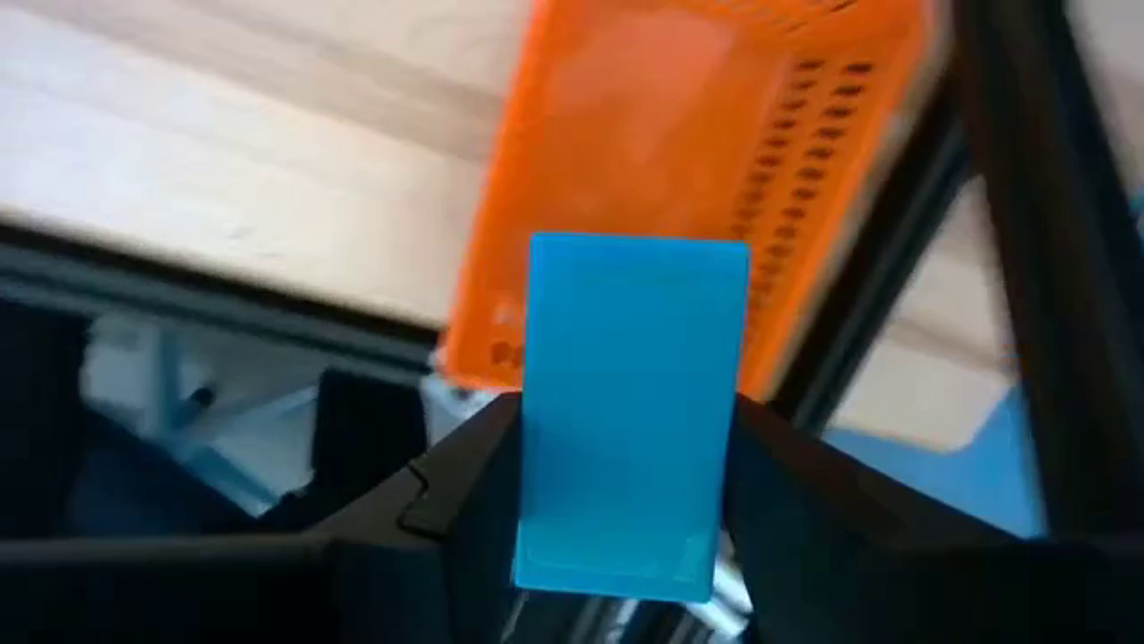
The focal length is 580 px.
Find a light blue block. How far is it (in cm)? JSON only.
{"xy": [637, 297], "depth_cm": 8.8}
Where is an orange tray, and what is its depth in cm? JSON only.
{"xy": [701, 108], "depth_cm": 22.0}
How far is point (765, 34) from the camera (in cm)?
20.9
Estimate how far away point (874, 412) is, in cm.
30.1
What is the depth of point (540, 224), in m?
0.228
